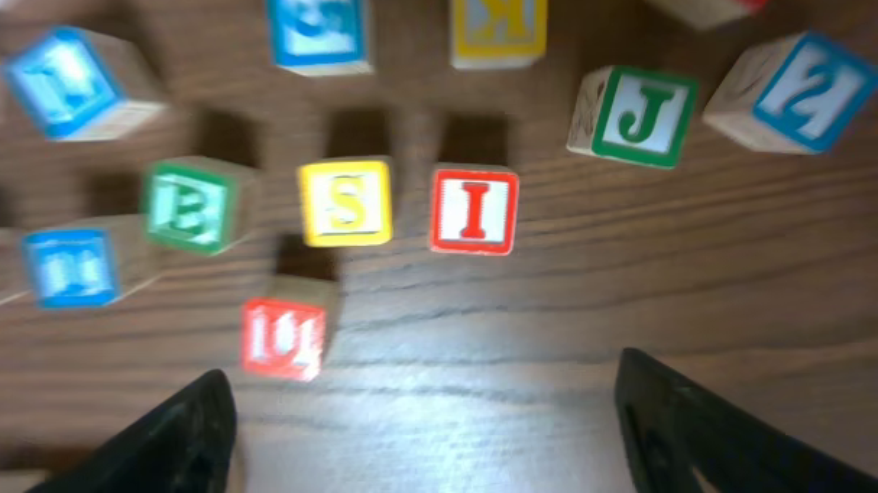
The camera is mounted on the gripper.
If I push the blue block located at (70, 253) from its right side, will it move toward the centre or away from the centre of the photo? away from the centre
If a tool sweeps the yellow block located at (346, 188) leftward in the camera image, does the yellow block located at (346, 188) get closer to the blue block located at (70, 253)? yes
